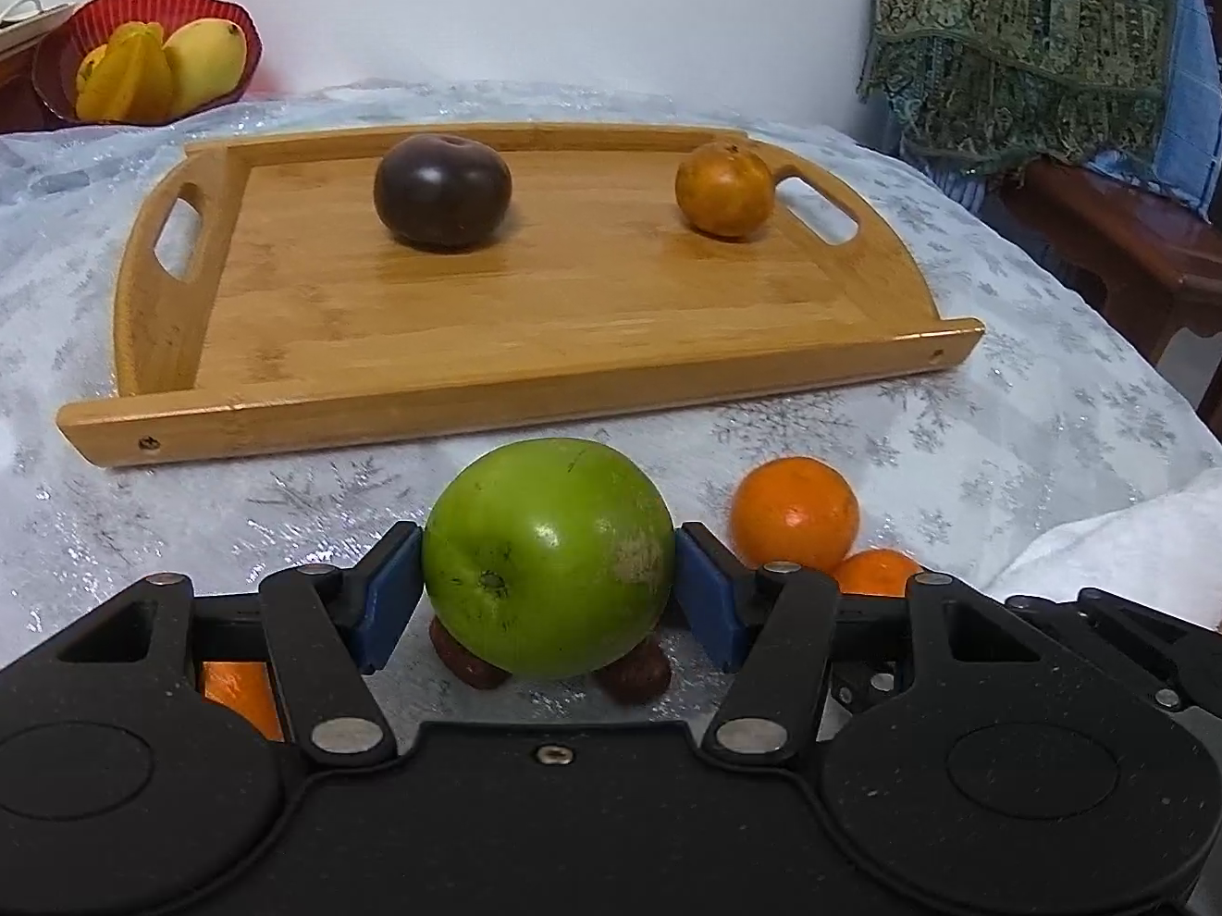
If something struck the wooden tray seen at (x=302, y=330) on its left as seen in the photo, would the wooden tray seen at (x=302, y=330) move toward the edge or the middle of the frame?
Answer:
The middle
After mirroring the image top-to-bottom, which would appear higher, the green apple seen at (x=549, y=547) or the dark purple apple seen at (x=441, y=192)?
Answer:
The green apple
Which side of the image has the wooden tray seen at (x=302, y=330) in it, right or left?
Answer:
Left
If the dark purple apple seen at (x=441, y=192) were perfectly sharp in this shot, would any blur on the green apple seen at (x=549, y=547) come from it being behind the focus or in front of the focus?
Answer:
In front of the focus
